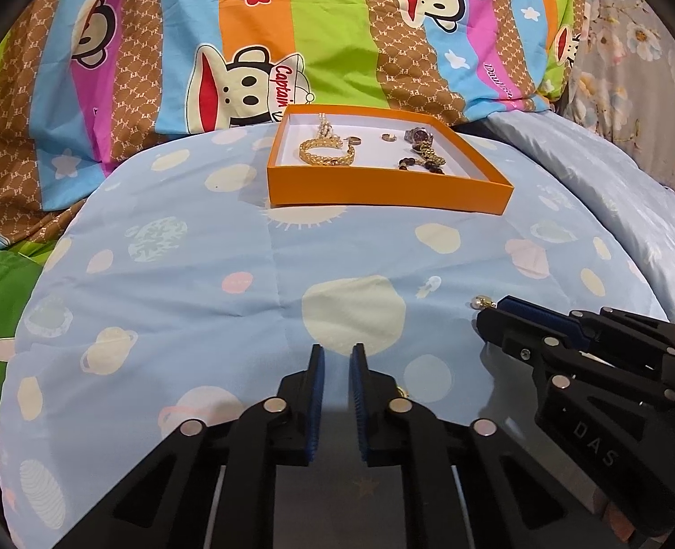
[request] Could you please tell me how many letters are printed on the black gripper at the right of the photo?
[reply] Three letters
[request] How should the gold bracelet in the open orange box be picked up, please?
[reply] Gently by its rim, without squeezing hard
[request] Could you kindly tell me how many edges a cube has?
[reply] Twelve edges
[request] Depth reading at the point at (549,167) in millimeters? Tell me briefly.
[reply] Depth: 327 millimetres.
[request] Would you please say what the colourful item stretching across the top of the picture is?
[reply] Striped fabric with cartoon monkeys, like a quilt
